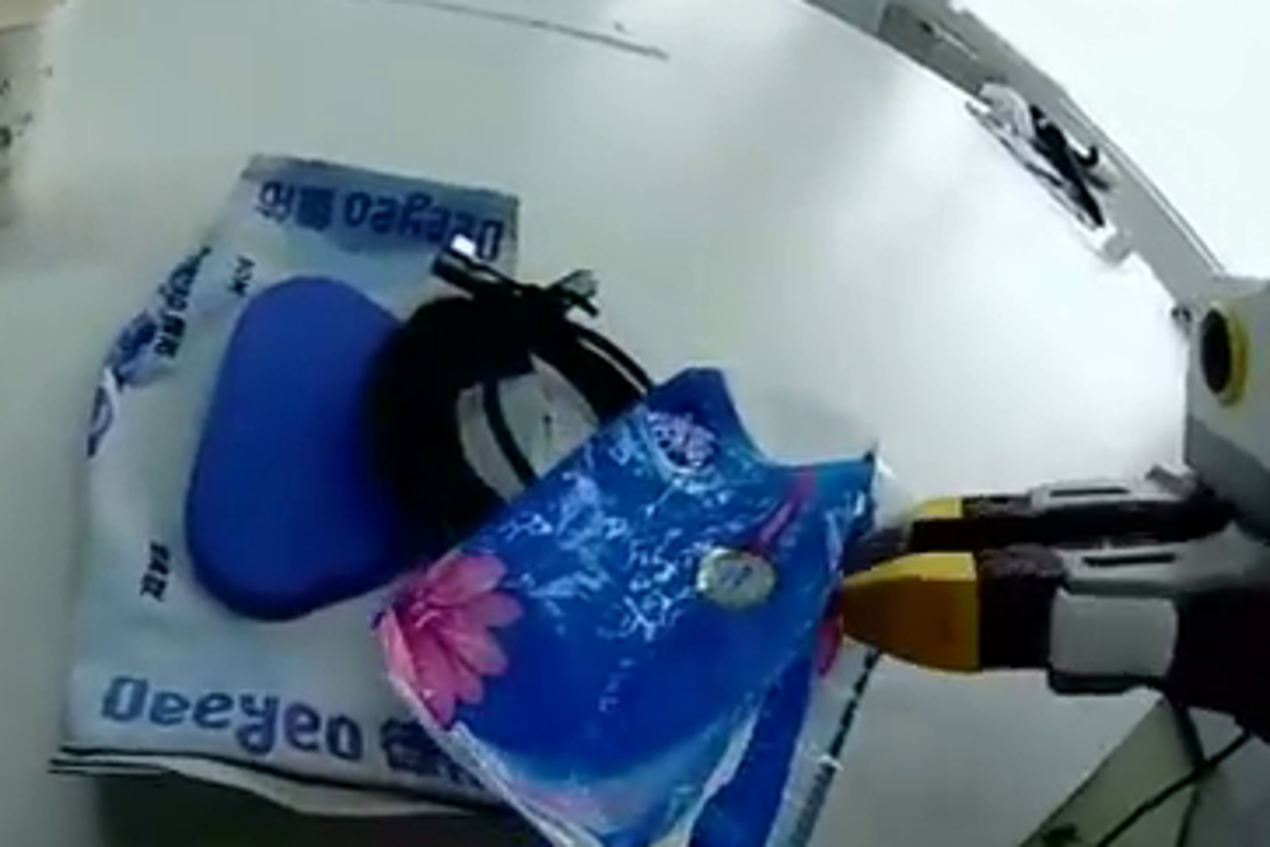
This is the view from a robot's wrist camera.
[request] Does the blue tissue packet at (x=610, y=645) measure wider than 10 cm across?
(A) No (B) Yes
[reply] (A)
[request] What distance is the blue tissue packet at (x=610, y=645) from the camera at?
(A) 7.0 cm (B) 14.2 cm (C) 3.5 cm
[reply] (B)
